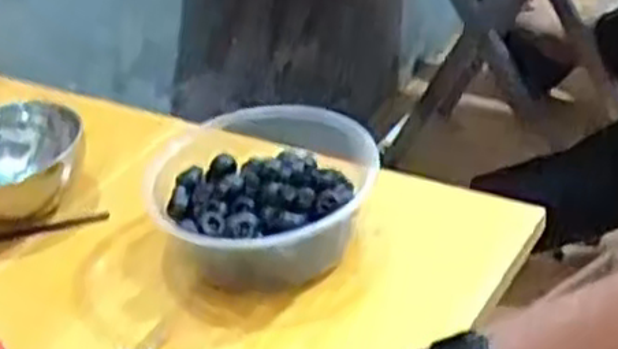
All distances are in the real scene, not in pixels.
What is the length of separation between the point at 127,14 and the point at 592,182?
0.642 metres

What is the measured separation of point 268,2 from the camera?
5.263 feet

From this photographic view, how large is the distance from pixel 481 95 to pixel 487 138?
0.116m

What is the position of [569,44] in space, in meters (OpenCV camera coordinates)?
(0.438, -0.218, 1.580)

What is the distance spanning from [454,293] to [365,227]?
70mm

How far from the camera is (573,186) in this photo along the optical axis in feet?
3.908

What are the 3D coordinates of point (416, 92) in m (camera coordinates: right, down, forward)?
(0.206, -0.158, 1.795)

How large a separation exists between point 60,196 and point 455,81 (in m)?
1.085

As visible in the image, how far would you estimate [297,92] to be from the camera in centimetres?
178.1

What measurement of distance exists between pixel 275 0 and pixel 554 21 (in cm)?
46.7

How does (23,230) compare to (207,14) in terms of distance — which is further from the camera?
(207,14)

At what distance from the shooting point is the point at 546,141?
1.765 meters

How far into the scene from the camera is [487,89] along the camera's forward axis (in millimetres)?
1647

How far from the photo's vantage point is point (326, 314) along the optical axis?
0.555 m

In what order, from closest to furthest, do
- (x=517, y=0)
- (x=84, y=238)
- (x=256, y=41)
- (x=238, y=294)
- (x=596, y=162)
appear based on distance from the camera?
(x=238, y=294) → (x=84, y=238) → (x=596, y=162) → (x=517, y=0) → (x=256, y=41)

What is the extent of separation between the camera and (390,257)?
0.596 m

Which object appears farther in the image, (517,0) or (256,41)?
(256,41)

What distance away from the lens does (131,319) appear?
1.784 feet

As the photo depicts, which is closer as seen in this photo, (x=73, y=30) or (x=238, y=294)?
(x=238, y=294)

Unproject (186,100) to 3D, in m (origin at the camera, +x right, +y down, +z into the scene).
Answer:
(-0.158, -0.096, 1.189)

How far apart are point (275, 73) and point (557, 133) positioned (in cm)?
53.4

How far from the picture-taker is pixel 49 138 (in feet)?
2.159

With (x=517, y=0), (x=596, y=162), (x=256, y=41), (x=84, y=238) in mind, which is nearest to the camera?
(x=84, y=238)
